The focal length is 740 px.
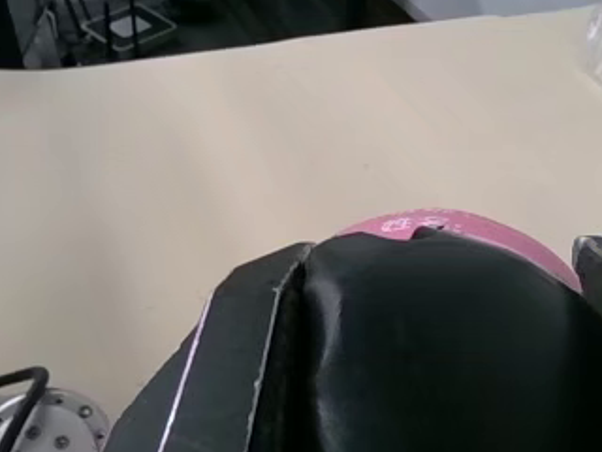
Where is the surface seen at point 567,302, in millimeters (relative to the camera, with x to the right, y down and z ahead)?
(30, 9, 80)

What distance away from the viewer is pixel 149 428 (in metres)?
0.063

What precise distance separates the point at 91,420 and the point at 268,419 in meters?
0.289

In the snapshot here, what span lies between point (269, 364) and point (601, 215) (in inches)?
22.29

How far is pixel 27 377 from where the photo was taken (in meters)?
0.403

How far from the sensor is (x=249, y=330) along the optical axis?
0.070 metres

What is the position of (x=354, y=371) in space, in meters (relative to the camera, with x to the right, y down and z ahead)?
(0.005, 0.014, 0.071)

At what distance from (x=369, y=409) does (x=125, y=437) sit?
0.072 ft

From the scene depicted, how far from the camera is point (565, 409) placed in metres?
0.069

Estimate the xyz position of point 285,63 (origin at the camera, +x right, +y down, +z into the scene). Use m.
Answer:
(-0.017, -0.171, 0.779)

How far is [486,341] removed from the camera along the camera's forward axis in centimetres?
7.3

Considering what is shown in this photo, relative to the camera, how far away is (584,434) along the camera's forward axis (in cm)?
6.9

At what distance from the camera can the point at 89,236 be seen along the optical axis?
0.567 m

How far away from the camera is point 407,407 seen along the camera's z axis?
6.9 centimetres

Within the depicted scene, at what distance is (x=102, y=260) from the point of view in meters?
0.546
